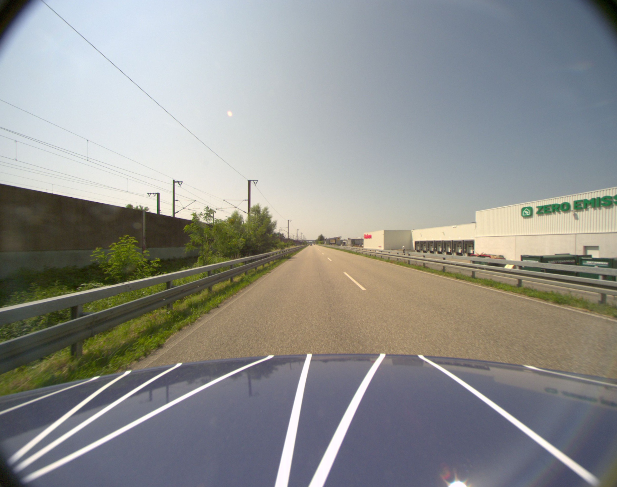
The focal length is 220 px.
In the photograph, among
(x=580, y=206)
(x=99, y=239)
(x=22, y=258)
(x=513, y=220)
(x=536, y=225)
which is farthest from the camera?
(x=513, y=220)

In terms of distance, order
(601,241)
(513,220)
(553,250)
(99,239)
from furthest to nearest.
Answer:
(513,220)
(553,250)
(601,241)
(99,239)

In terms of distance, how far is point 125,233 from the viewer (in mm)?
11695

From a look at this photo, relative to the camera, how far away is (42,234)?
8110mm

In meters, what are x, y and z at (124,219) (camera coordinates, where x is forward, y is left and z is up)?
(11.67, 9.97, 1.44)

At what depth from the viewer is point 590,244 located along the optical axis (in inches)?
833

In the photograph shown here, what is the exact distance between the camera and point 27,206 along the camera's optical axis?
25.1 feet

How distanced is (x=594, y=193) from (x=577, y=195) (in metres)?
1.22

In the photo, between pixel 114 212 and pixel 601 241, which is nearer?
pixel 114 212

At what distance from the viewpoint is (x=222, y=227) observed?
41.0 ft

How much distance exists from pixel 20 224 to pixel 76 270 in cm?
248

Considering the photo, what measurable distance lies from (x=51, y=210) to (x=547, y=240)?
133ft

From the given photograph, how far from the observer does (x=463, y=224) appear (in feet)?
191

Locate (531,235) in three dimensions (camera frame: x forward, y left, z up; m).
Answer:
(26.50, -27.10, 1.31)

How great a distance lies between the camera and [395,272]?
1167cm

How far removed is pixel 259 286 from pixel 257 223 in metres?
15.3

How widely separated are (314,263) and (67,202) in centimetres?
1376

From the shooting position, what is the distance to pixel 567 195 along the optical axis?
22.6 m

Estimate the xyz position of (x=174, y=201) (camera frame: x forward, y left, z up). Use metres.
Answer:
(35.35, 22.00, 7.25)

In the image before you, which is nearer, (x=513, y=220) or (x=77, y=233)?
(x=77, y=233)

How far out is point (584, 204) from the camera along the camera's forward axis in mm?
21634

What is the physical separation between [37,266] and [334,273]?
11.9 metres
